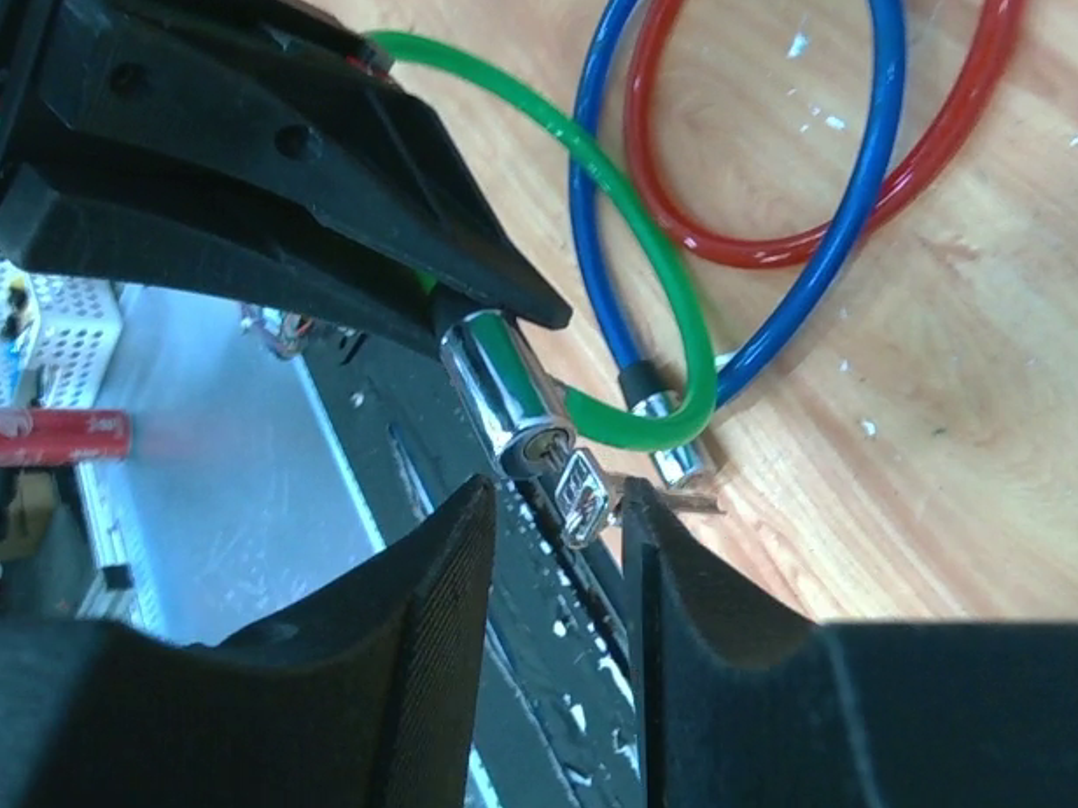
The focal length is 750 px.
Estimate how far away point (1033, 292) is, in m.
0.257
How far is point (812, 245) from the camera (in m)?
0.307
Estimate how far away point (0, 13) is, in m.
0.136
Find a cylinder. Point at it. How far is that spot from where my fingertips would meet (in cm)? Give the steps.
Where the fingertips would meet: at (561, 493), depth ≈ 14.9 cm
Cylinder: at (7, 438), depth ≈ 71.5 cm
Ahead = object depth − fingertip depth = 71.5 − 14.9 = 56.6 cm
Right of the fingertips ≈ -55.5 cm
Down from the fingertips ≈ 2.3 cm
Straight-line distance = √(ahead² + right² + down²) = √(56.6² + (-55.5)² + 2.3²) = 79.3 cm
